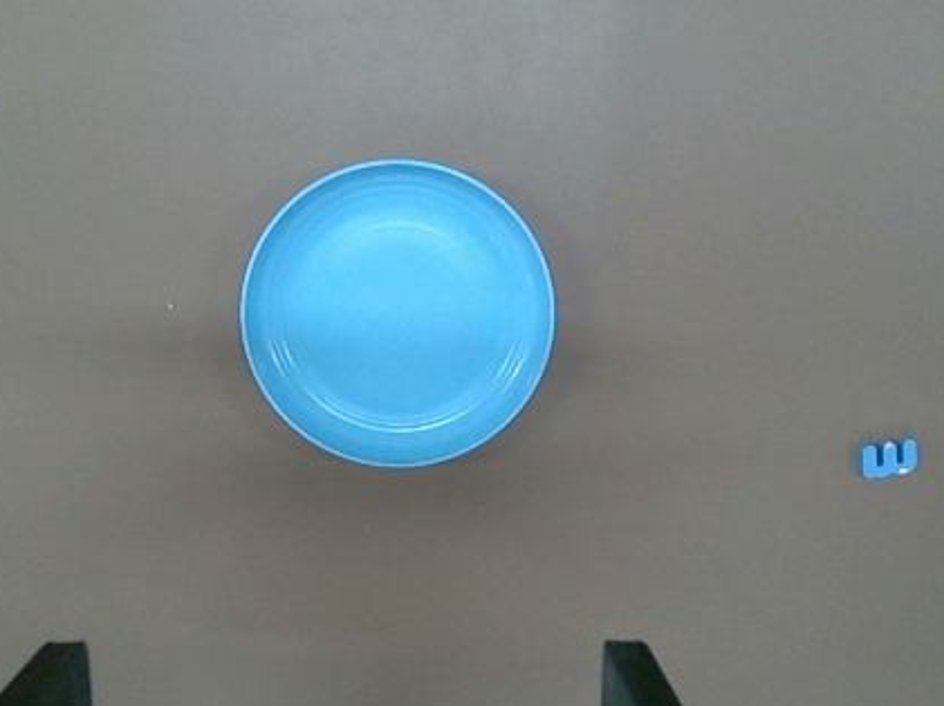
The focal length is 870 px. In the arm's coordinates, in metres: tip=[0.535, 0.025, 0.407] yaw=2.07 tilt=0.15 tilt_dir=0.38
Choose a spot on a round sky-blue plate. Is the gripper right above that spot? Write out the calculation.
Round sky-blue plate: at (400, 301)
Spot straight below the gripper: (398, 282)
Error right in the image ≈ 0.000 m
Error up in the image ≈ -0.013 m
Image right, in the arm's axes = (cos(yaw), sin(yaw)) = (cos(2.07), sin(2.07)) = (-0.479, 0.878)
Image up, in the arm's axes = (-sin(yaw), cos(yaw)) = (-0.878, -0.479)
Move = error right × image right + error up × image up = 0.000 × (-0.479, 0.878) + (-0.013) × (-0.878, -0.479) = (0.011, 0.006) m
New position = tip + move = (0.535, 0.025) + (0.011, 0.006) = (0.546, 0.031) m
Length of the move = √(0.011² + 0.006²) = 0.013 m
Lined up (within 0.02 m)? 0.013 < 0.02, so yes
